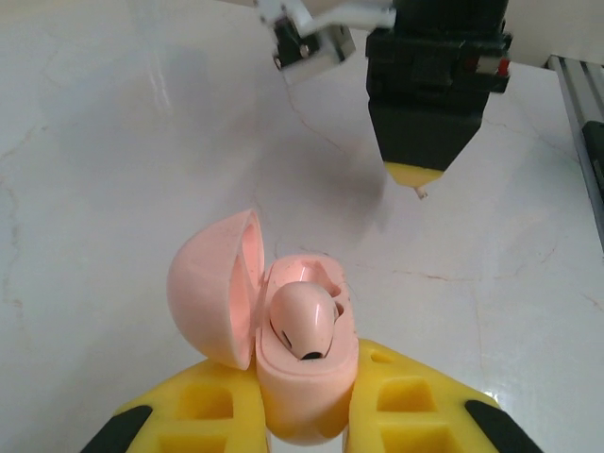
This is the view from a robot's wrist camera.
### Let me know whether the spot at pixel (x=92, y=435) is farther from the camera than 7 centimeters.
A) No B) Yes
B

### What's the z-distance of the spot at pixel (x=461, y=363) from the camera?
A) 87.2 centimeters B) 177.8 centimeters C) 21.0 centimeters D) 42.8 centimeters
C

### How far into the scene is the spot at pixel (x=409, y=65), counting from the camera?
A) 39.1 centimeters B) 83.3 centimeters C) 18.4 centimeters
C

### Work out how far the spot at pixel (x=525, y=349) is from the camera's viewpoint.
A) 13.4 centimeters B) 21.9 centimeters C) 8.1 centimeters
B

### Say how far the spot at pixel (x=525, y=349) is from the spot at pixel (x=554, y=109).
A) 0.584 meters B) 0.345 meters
B

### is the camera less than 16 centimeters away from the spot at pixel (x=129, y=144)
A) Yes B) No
B

